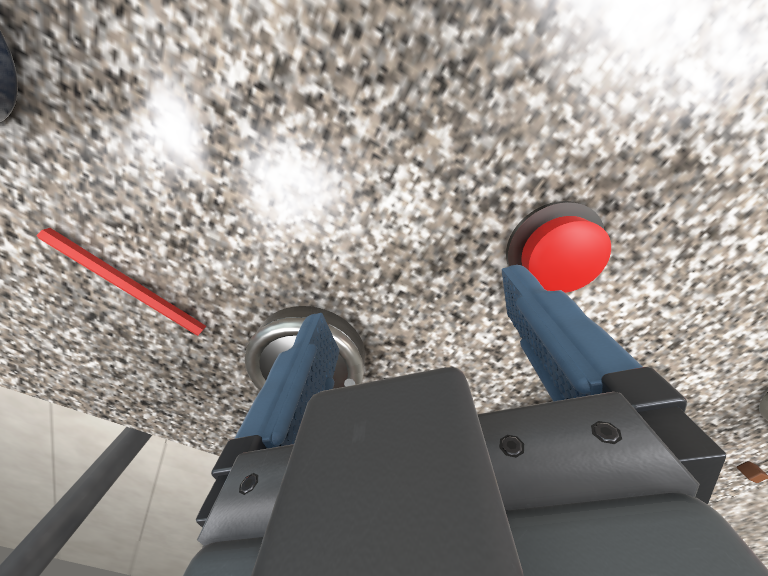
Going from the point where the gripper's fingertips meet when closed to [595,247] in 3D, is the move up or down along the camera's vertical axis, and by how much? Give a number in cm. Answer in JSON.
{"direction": "up", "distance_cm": 4.1}

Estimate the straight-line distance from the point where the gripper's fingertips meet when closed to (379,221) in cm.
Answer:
9.9

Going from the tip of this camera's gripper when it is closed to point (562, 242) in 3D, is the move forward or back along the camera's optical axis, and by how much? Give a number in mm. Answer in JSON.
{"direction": "forward", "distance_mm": 44}

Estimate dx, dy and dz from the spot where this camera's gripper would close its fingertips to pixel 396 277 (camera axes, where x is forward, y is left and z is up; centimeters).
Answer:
(9.4, 0.5, 2.2)

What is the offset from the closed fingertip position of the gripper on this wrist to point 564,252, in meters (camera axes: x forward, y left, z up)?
(0.047, -0.111, 0.038)

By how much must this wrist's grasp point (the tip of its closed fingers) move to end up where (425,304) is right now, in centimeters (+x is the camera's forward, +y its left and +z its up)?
(10.6, -2.2, -0.2)

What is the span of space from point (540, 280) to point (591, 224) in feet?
0.16

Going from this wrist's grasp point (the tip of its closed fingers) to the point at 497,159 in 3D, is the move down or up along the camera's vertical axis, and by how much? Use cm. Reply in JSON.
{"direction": "up", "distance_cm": 10.4}

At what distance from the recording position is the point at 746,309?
253 mm

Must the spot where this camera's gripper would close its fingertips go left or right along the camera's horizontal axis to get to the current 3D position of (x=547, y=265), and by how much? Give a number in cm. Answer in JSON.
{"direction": "right", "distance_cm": 10.2}

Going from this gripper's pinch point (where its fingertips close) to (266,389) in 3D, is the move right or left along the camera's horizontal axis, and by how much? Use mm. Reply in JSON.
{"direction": "left", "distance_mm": 62}

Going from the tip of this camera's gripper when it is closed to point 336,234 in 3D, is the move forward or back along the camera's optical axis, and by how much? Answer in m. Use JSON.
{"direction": "forward", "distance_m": 0.078}

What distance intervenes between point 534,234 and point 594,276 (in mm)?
53

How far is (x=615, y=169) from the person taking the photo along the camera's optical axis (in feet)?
0.67

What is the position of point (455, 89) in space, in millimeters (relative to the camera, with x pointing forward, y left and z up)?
(186, -46, 127)

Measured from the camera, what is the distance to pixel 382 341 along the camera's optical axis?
285 millimetres

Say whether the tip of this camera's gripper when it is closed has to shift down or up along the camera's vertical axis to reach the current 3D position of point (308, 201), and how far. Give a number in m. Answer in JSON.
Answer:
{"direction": "up", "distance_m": 0.080}

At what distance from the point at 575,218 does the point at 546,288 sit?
0.05 metres

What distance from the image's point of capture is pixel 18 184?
225 millimetres

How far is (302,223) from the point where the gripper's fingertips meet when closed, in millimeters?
127
